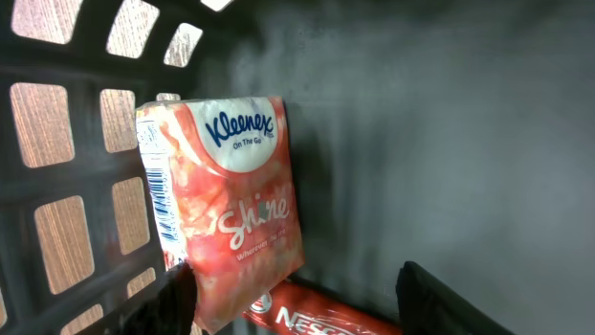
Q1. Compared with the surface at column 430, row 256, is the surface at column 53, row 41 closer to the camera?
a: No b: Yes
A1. b

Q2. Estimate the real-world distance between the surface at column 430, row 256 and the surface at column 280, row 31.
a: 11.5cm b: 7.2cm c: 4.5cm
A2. a

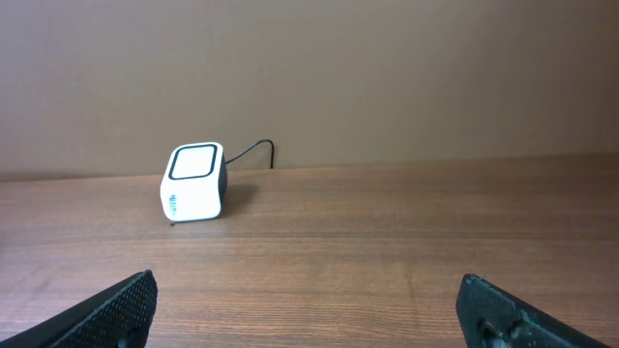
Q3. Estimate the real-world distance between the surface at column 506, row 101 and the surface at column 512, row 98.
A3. 1.0cm

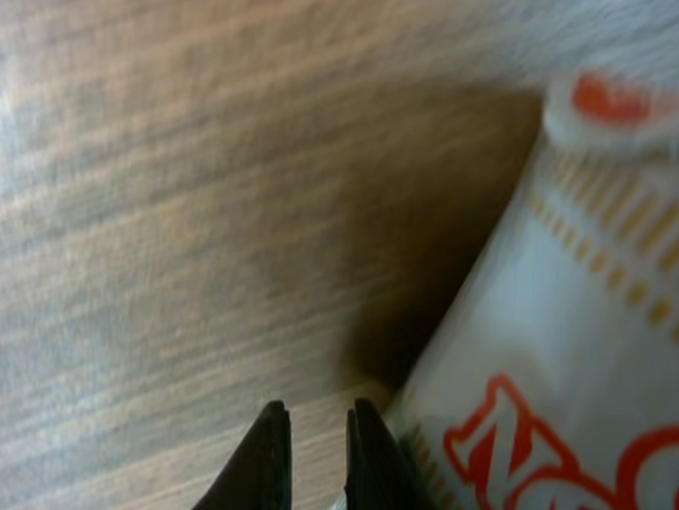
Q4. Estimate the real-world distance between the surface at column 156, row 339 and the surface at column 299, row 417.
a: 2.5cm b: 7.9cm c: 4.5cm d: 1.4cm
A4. c

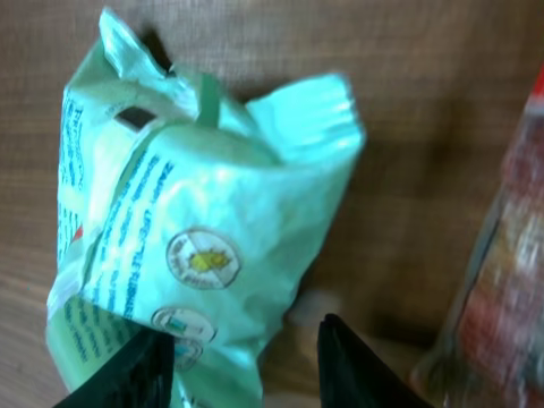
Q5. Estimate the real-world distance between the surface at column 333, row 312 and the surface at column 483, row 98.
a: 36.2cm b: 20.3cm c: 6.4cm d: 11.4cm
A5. c

